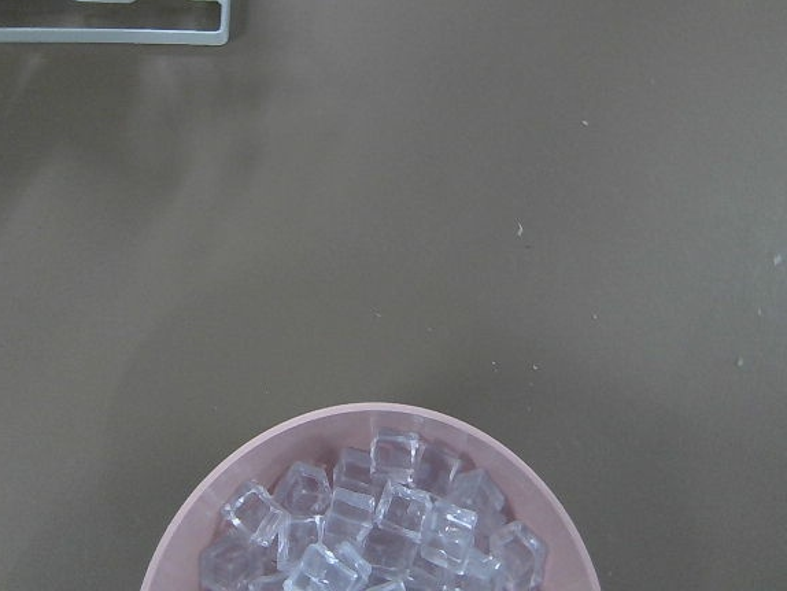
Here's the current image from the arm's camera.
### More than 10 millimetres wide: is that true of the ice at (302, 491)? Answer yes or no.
yes

